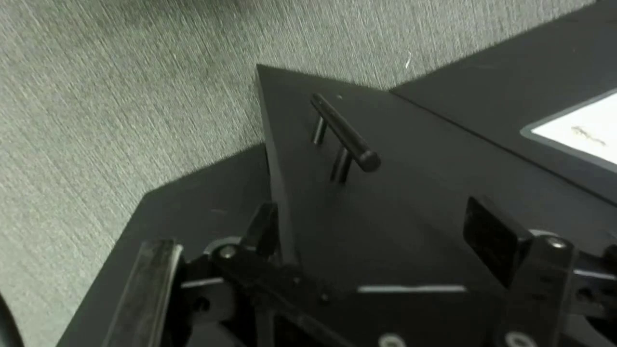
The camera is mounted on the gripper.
Question: What depth does the camera see the spot at x=190, y=202 at? Reply in plain English.
Answer: Roughly 73.3cm.

Question: What depth does the camera see the spot at x=192, y=133 at? Reply in plain English.
Answer: Roughly 91.8cm.

Question: What depth does the camera see the spot at x=576, y=303 at? Reply in plain English.
Answer: Roughly 11.5cm.

Question: What depth does the camera see the spot at x=555, y=211 at? Reply in plain English.
Answer: Roughly 30.8cm.

Question: What depth does the camera see the spot at x=128, y=262 at? Reply in plain English.
Answer: Roughly 59.2cm.

Question: What depth does the camera see the spot at x=519, y=284 at? Reply in plain English.
Answer: Roughly 8.8cm.

Question: Say the depth of the spot at x=212, y=164. Reply in plain English.
Answer: That's 90.6cm.

Question: How much is the distance from the spot at x=192, y=133 to the spot at x=576, y=303? Reply in plain English.
Answer: About 90.6cm.

